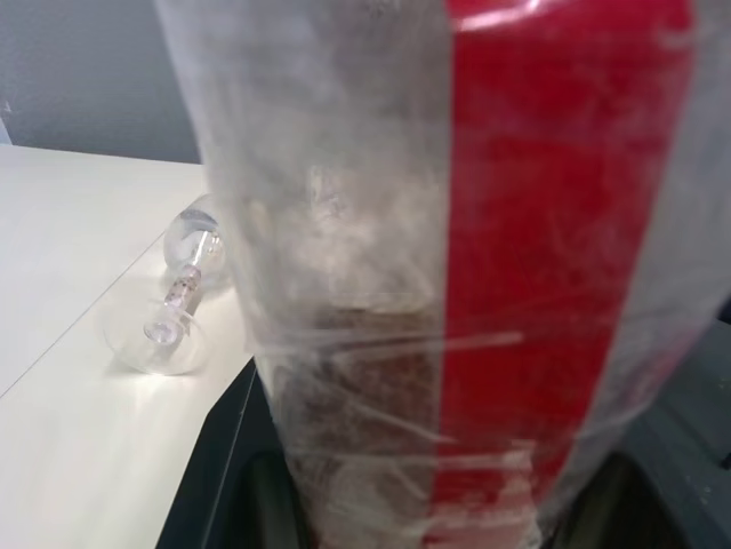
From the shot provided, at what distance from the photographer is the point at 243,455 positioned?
6.1cm

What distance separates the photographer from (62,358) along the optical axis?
1.020 ft

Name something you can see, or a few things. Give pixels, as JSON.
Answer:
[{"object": "clear stemmed wine glass", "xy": [173, 302]}]

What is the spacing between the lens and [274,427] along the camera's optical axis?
67mm

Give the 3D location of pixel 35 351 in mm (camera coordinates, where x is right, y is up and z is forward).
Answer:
(-231, -53, 313)

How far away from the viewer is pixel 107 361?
1.015 ft

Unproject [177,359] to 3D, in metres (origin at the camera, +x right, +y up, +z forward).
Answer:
(-0.129, -0.058, 0.310)

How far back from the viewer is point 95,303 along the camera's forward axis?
35.9 centimetres

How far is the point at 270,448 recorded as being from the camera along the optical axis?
62 mm

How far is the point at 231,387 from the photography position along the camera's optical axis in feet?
0.24

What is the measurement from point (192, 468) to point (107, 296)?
36.1cm

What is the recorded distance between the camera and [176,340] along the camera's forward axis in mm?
313
